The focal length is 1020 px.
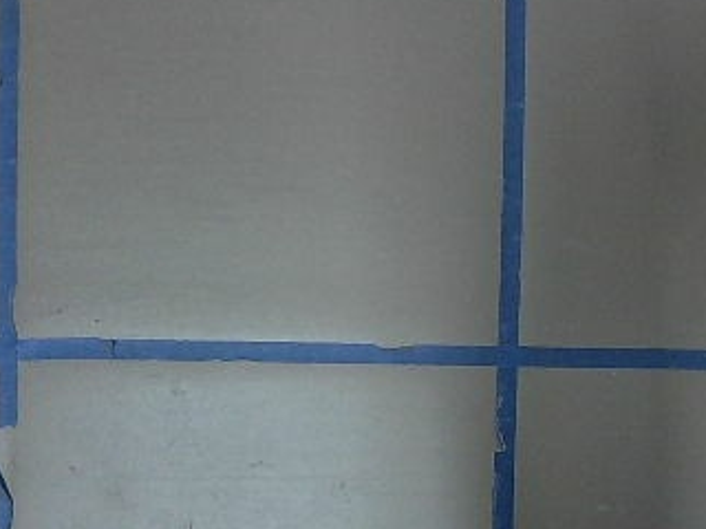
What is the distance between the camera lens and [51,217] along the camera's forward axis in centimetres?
50.5

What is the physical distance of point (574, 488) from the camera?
48.9 centimetres

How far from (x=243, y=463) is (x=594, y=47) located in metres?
0.263

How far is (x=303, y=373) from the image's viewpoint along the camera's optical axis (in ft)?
1.632

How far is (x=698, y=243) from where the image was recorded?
485 mm

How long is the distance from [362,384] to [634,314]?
0.447 feet

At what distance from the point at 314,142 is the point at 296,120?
0.013 m

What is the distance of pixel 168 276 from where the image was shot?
501mm

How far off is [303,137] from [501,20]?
4.36 inches

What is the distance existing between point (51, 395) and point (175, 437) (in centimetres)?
6.2

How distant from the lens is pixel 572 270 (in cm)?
48.9

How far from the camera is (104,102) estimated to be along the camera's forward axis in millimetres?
503

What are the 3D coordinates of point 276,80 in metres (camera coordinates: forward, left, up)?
(0.497, 0.036, 0.088)

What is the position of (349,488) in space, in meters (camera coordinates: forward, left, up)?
(0.496, 0.001, -0.109)

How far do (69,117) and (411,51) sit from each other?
166 mm

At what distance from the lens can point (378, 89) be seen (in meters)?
0.494

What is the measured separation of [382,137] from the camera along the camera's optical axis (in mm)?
494

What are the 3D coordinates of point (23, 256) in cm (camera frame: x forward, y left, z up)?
(50.6, 15.7, 0.3)
